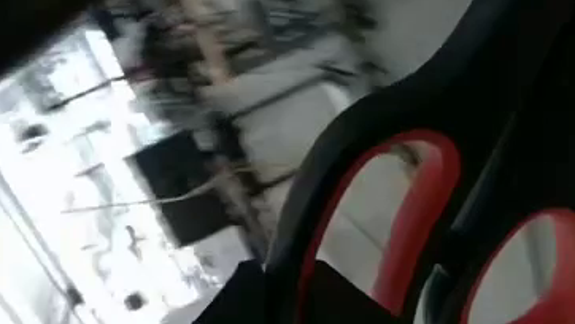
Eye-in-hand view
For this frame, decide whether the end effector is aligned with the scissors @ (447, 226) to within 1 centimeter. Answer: nope
